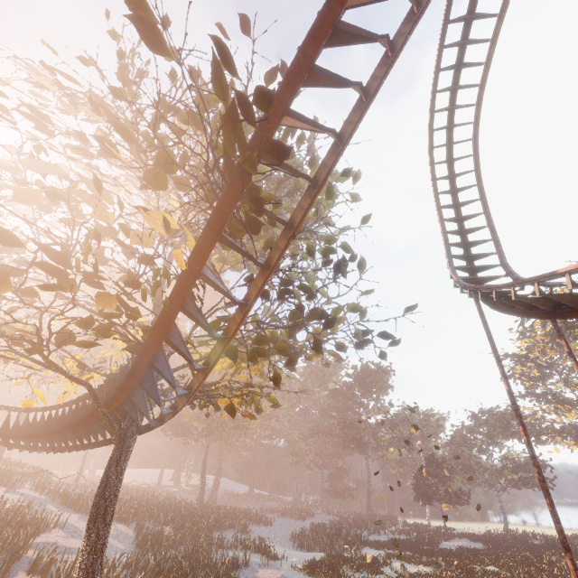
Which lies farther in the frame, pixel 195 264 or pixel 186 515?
pixel 186 515

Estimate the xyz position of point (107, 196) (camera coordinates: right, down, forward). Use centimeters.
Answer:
(-360, -184, 574)

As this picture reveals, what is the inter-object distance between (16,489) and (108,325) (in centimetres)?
3203

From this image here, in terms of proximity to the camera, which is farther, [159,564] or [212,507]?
[212,507]

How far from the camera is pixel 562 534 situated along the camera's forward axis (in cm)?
689

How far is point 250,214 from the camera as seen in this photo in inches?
253

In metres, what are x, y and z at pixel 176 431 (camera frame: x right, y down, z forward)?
(-17.16, 21.70, 44.09)

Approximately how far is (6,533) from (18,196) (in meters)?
20.5

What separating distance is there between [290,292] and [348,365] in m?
76.9

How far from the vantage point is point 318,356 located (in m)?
13.4

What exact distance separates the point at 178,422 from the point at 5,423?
3020 cm

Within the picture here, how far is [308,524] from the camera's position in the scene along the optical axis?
4319 centimetres

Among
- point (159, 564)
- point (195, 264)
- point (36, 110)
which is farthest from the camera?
point (159, 564)

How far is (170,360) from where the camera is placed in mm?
47344

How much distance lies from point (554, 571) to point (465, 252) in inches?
1118

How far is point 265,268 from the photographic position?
579cm

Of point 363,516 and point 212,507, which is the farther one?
point 363,516

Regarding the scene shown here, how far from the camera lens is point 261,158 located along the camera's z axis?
222 inches

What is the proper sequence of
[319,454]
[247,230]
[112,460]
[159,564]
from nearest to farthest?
[247,230], [112,460], [159,564], [319,454]

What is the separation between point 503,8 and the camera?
38.0ft

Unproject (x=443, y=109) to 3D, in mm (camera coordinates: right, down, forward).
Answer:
(8014, -9276, 14953)

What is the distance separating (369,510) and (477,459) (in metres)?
21.7

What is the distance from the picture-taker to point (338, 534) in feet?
112
